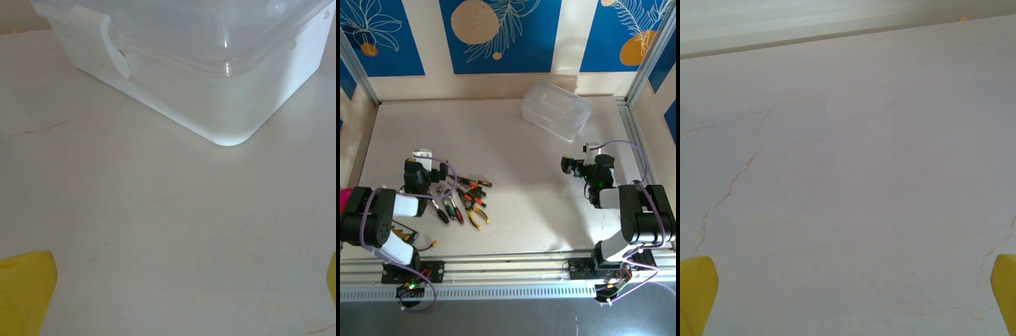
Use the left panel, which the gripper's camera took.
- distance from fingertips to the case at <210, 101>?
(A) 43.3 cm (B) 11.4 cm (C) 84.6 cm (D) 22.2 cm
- B
